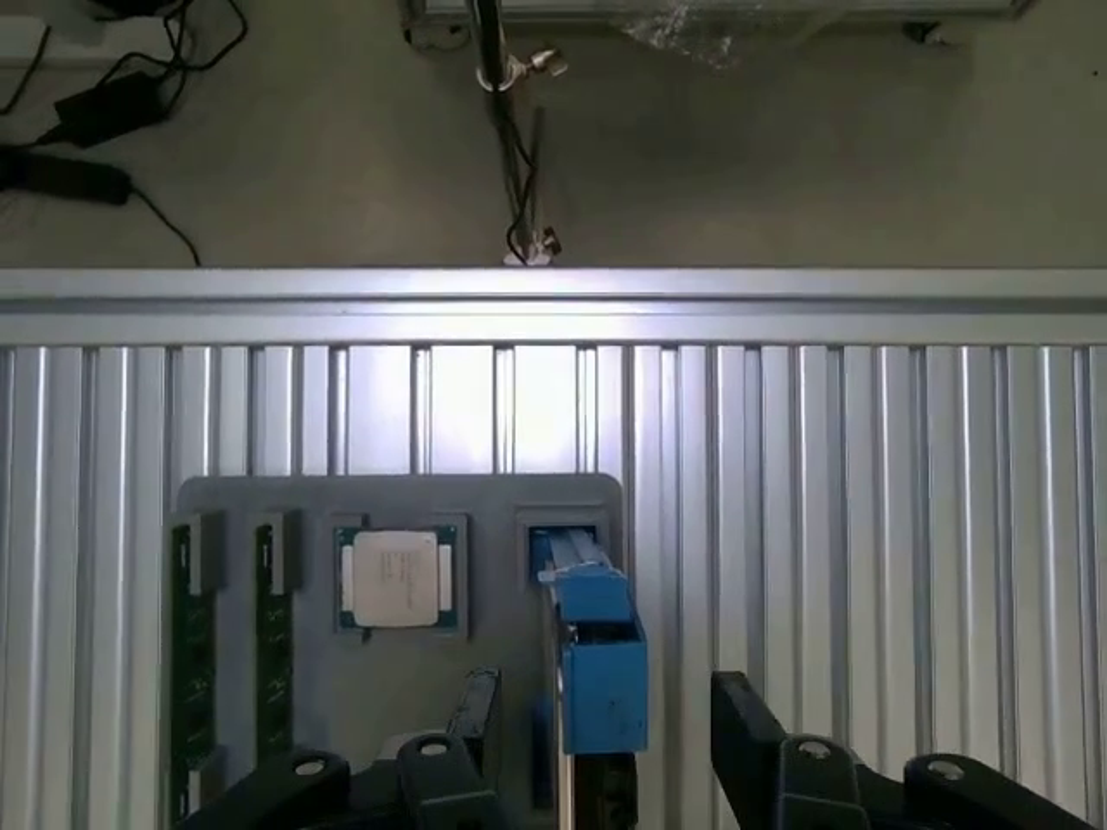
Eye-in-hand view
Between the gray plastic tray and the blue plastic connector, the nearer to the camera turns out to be the blue plastic connector.
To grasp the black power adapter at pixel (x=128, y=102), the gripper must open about 8.6 centimeters.
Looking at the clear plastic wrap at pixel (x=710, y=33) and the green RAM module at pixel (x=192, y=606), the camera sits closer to the green RAM module.
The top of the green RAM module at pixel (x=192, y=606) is 2.8 centimeters above the table.
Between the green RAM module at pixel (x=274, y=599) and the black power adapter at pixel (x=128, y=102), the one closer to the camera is the green RAM module.
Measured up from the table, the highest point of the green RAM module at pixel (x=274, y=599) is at 2.6 centimeters.
